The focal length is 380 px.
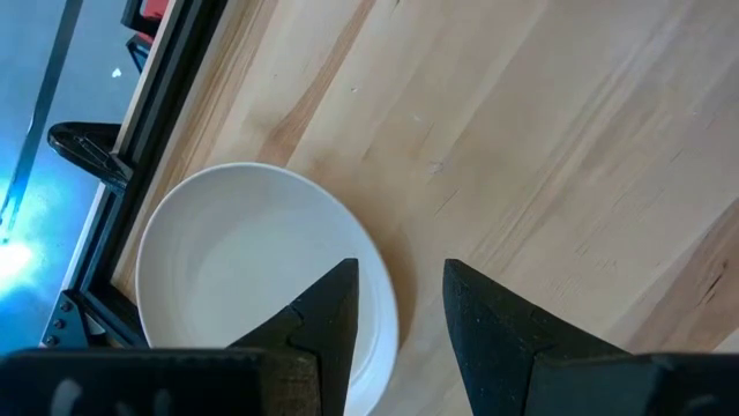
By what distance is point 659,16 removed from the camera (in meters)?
0.187

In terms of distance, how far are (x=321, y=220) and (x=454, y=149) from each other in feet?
0.323

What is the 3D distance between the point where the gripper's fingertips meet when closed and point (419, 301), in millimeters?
143

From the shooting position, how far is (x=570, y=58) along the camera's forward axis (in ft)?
0.660

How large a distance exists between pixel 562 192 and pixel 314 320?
0.620 feet

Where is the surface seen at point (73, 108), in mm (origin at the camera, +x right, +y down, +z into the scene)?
(-1166, -404, 1445)

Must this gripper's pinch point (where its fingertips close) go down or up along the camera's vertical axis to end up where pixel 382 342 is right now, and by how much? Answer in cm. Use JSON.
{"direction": "down", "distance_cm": 6.2}

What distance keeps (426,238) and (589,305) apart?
0.102m

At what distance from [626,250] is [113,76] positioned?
167.3 cm

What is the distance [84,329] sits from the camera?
1.012 ft

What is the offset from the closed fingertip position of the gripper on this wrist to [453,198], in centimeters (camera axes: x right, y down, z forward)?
(4.0, -2.7, 12.1)

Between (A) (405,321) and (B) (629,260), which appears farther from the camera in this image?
(A) (405,321)

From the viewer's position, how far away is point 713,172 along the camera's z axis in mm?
190

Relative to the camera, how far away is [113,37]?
133.8cm

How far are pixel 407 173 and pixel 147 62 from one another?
0.204 meters

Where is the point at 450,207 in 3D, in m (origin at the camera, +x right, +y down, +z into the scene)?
(0.049, -0.002, 0.231)

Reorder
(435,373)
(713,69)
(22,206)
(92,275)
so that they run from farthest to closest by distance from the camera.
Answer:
(22,206) → (92,275) → (435,373) → (713,69)

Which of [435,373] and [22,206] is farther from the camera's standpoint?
[22,206]

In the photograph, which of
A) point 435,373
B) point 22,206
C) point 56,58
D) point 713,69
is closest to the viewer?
point 713,69

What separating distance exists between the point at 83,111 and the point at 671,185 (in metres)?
1.815

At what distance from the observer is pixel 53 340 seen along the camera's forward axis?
1.044 feet

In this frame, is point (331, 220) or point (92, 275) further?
point (92, 275)

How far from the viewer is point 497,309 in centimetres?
7.4

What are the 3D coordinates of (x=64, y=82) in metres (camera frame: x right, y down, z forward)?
(-1.196, -0.501, 1.438)

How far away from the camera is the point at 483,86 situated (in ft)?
0.709

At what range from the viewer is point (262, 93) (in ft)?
0.845

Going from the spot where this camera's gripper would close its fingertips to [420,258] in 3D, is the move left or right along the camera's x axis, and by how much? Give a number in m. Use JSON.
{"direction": "right", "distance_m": 0.021}
